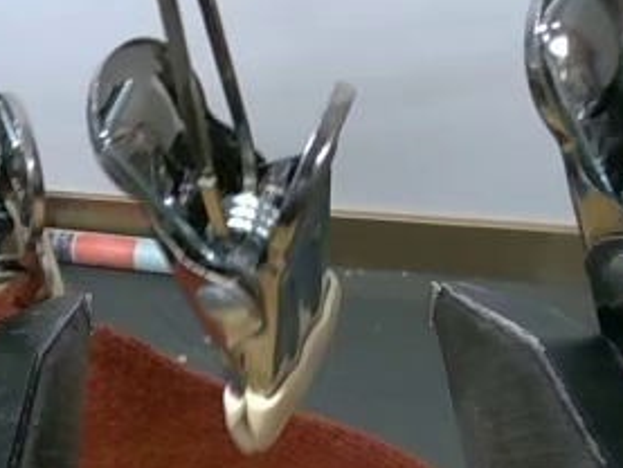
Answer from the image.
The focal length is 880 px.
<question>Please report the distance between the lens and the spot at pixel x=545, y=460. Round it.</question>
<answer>Approx. 0.08m</answer>
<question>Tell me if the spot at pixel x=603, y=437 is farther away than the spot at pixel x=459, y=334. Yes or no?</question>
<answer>No</answer>
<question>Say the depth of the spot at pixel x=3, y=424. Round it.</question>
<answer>Approx. 0.07m</answer>
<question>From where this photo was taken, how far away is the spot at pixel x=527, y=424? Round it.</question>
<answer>Approx. 0.08m</answer>
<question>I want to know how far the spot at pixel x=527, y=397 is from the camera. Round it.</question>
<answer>Approx. 0.08m</answer>
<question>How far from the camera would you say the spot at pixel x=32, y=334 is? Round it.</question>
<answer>Approx. 0.08m</answer>
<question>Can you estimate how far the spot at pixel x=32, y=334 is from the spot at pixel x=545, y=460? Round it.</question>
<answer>Approx. 0.05m</answer>
